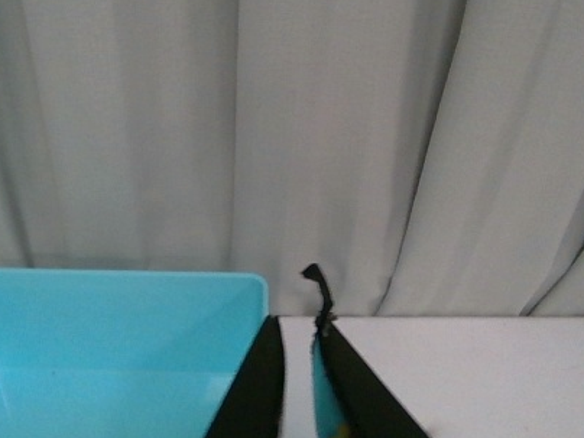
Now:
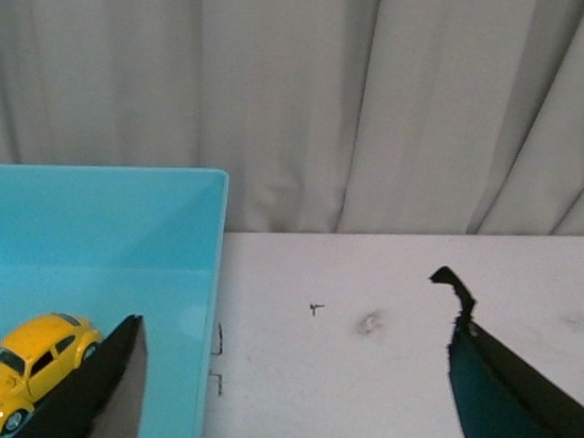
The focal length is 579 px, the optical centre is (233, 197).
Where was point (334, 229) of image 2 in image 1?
[375, 312]
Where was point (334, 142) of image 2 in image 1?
[383, 232]
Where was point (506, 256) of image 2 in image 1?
[568, 346]
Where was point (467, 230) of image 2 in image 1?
[522, 312]
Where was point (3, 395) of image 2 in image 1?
out of view
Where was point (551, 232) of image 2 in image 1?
out of view
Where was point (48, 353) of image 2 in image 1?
out of view
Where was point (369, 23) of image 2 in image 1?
[429, 110]
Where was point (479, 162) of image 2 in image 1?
[543, 251]
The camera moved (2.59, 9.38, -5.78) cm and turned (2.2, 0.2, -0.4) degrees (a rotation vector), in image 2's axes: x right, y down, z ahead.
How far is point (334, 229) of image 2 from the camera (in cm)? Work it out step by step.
In image 1: (375, 312)
Lens distortion: small
Without the rotation = (375, 312) rotated by (-2.2, -0.2, 0.4) degrees = (373, 336)
Shift in y = 336 − 229 = 107 px
Pixels from centre = 336 − 197 = 139 px
Depth = (focal length × move down − pixels from centre × move ahead) / shift = (579 × 9.38 − 139 × (-5.78)) / 107 = (5431.02 − (-803.42)) / 107 = 6234.44 / 107 = 58.3 cm
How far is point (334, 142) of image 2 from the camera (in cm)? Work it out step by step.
In image 1: (383, 232)
Lens distortion: small
Without the rotation = (383, 232) rotated by (-2.2, -0.2, 0.4) degrees = (381, 255)
Shift in y = 255 − 142 = 113 px
Pixels from centre = 255 − 197 = 58 px
Depth = (focal length × move down − pixels from centre × move ahead) / shift = (579 × 9.38 − 58 × (-5.78)) / 113 = (5431.02 − (-335.24)) / 113 = 5766.26 / 113 = 51.0 cm
